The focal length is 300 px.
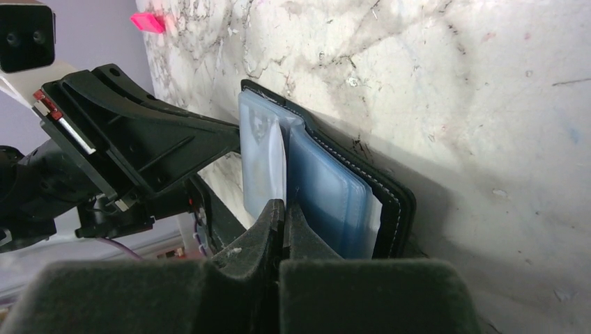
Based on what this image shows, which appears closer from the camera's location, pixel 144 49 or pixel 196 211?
pixel 196 211

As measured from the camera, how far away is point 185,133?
21.4cm

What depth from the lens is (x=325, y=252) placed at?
0.084m

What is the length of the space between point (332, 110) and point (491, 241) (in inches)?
3.13

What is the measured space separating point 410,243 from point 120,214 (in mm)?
399

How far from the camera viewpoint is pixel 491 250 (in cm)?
8.8

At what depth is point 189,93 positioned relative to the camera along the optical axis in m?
0.364

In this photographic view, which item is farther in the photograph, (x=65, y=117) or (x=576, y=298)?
(x=65, y=117)

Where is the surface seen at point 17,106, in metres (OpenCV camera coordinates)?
(-0.520, -0.117, 0.557)

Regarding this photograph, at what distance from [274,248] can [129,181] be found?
0.607 feet

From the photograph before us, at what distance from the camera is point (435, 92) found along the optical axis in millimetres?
92

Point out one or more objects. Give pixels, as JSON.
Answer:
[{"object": "clear sleeve", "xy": [268, 156]}]

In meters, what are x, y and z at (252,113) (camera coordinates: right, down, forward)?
(-0.027, -0.034, 0.185)

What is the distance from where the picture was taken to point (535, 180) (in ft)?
0.244

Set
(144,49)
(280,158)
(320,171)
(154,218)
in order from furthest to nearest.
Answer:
(144,49)
(154,218)
(280,158)
(320,171)

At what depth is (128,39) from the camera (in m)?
0.609

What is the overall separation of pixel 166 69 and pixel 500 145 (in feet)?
1.566

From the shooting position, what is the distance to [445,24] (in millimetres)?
84
